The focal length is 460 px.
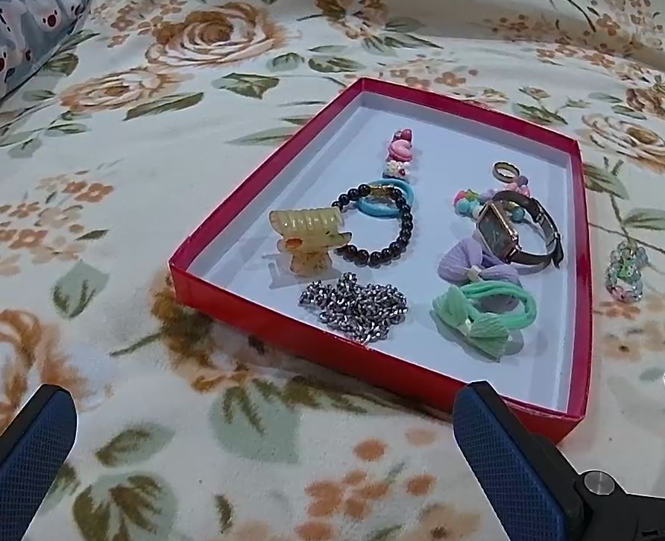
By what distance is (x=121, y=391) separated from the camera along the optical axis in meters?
0.224

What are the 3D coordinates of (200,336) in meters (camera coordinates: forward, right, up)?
(0.244, -0.072, -0.037)

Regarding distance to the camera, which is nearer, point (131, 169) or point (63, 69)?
point (131, 169)

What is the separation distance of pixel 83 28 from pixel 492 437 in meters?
0.735

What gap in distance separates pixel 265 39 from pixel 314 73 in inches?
4.07

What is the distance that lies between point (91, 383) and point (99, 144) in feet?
0.890

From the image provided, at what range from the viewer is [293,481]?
6.64 inches

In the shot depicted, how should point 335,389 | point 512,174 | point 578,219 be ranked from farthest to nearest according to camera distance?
point 512,174, point 578,219, point 335,389

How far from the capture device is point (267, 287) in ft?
0.827

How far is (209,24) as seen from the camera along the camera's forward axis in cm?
54.7

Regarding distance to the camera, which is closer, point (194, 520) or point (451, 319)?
point (194, 520)

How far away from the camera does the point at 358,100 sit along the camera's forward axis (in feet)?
1.360

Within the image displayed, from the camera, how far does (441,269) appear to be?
0.268 m

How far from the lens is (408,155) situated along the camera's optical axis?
0.346 meters

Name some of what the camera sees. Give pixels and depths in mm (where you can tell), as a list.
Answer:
- pastel bead bracelet (624, 270)
- red-rimmed tray (584, 282): 239 mm

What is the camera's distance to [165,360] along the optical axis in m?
0.237

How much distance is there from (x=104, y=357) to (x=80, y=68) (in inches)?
19.45

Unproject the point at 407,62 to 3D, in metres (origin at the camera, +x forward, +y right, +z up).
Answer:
(0.531, 0.100, 0.257)
